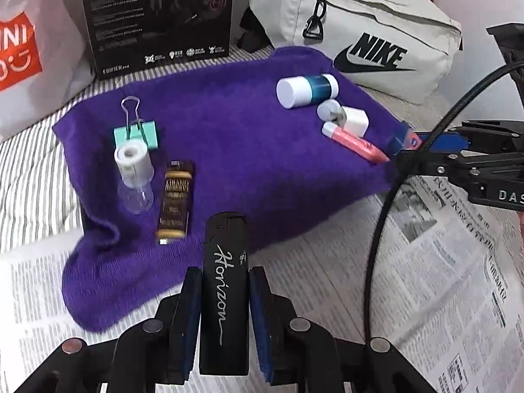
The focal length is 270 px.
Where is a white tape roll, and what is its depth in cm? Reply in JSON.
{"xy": [133, 161], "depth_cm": 20.0}
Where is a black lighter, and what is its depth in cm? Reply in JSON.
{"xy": [224, 266], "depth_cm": 11.8}
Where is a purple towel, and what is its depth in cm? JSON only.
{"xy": [265, 161], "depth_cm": 24.3}
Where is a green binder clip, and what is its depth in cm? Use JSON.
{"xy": [143, 130], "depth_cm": 23.8}
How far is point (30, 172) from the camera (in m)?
0.235
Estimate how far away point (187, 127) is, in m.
0.267
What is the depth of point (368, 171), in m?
0.199
